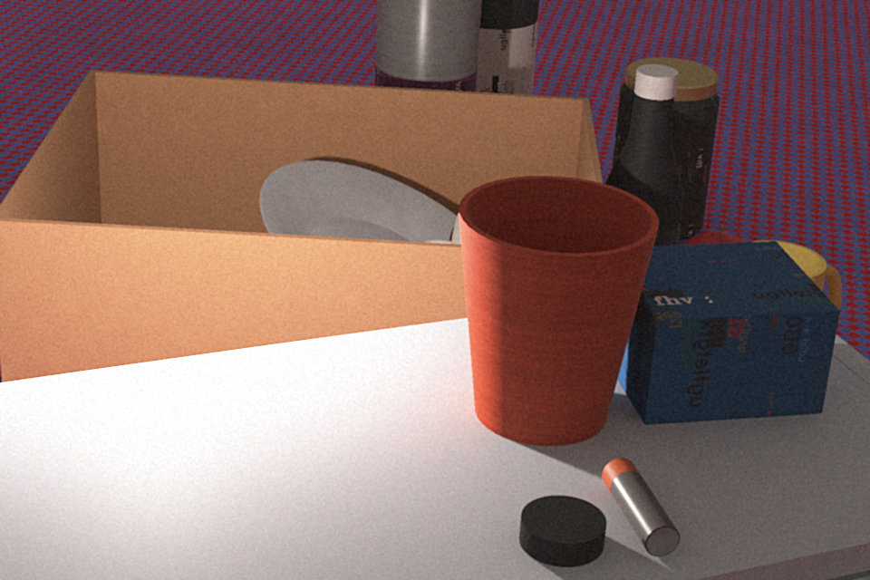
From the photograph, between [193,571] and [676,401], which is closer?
[193,571]

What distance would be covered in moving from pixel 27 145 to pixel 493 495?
1075mm

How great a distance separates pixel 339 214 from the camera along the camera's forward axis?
125.9 centimetres

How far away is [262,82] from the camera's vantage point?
1328mm

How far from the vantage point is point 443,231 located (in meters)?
1.298

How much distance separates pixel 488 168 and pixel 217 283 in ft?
1.136

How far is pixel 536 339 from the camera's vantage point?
26.75 inches

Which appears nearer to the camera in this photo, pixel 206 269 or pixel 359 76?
pixel 206 269

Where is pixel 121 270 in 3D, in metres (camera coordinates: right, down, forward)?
(-0.203, -0.013, 1.076)

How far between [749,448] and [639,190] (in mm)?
526

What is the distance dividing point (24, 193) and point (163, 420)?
462 mm

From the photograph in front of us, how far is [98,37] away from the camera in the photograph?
1948 millimetres

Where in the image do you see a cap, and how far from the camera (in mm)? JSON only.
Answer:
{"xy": [562, 531], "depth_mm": 633}

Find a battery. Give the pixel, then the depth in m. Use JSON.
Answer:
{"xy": [641, 507], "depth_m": 0.646}

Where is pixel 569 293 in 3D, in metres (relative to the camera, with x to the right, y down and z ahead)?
(0.054, 0.001, 0.666)

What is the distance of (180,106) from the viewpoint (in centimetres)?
133.9

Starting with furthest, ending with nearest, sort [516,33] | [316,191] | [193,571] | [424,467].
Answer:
[516,33], [316,191], [424,467], [193,571]

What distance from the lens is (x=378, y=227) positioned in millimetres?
1275

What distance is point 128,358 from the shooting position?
1105mm
